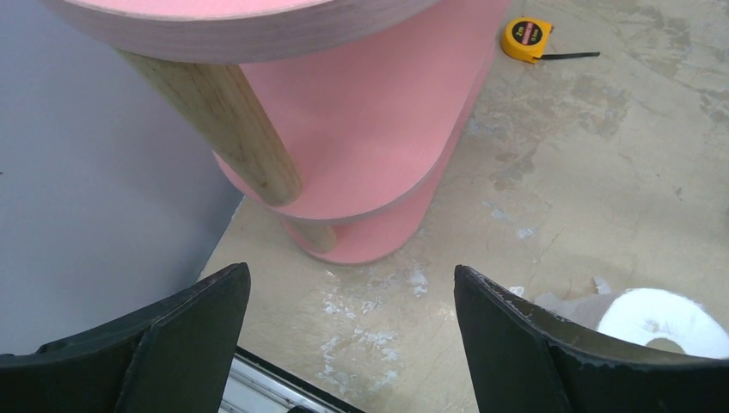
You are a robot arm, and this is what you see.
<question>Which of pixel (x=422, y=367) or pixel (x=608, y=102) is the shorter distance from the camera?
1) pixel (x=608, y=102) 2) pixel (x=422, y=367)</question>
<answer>2)</answer>
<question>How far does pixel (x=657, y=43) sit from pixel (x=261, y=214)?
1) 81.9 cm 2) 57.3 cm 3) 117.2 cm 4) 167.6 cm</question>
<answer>2)</answer>
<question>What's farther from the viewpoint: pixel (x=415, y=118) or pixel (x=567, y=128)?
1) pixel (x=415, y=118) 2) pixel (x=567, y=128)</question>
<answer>2)</answer>
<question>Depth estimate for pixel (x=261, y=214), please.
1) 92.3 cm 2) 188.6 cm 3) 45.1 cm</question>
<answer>3)</answer>
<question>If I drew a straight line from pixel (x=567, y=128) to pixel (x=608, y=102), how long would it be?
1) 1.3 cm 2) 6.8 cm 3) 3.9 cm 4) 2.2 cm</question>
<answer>2)</answer>
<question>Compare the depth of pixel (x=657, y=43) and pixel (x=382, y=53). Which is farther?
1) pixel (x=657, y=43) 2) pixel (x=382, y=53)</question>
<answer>1)</answer>
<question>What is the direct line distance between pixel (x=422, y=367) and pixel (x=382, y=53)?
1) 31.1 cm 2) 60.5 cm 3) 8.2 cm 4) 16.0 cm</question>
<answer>1)</answer>
